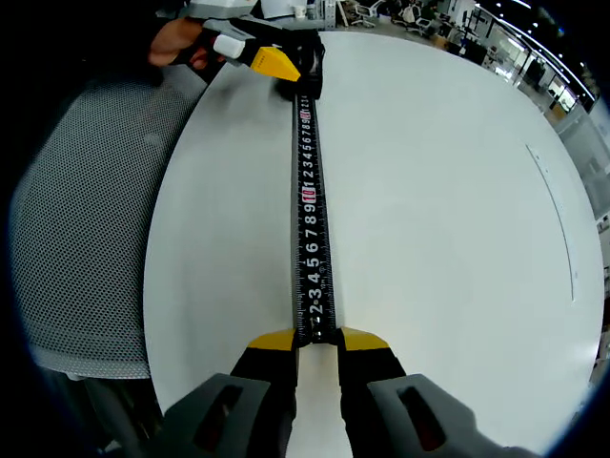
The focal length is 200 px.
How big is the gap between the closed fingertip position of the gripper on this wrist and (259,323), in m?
0.041

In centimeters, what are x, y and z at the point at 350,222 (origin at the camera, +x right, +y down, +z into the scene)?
(2.8, -0.9, 14.9)

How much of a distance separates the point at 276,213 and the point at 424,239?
118 millimetres

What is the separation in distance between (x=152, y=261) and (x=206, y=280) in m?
0.070

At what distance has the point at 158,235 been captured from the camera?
155mm

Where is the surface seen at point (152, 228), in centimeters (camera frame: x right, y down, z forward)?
(-16.3, -0.6, 15.9)

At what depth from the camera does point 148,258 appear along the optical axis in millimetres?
148

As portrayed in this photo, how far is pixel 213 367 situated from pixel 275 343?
0.272ft

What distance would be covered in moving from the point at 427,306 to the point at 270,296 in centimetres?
11.5

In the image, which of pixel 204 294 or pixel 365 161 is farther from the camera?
pixel 365 161

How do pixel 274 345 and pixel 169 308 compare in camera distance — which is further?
pixel 169 308

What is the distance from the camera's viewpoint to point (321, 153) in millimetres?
173

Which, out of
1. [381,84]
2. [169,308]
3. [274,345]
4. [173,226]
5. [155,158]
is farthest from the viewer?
[381,84]

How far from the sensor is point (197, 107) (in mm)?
224

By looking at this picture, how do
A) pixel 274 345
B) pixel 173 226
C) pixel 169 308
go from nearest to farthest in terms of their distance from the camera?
pixel 274 345, pixel 169 308, pixel 173 226

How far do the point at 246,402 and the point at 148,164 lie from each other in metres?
0.279

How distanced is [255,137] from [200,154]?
0.216 ft

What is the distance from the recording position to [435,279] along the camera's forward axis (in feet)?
0.431

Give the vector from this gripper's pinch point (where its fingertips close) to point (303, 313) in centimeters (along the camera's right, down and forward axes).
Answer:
(-1.0, -1.6, -1.5)

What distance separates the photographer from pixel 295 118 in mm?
174

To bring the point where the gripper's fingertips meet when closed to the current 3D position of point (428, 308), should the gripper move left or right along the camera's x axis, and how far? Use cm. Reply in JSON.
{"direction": "right", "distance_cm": 8.1}

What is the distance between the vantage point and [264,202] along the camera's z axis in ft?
0.520

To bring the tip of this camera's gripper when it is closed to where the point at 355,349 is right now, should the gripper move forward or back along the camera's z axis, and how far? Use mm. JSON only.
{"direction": "back", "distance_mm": 44}

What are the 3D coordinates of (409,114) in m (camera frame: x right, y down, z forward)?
(0.116, -0.146, 0.193)

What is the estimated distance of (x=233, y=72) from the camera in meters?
0.257

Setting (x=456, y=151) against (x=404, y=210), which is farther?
(x=456, y=151)

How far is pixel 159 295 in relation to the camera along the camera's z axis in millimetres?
136
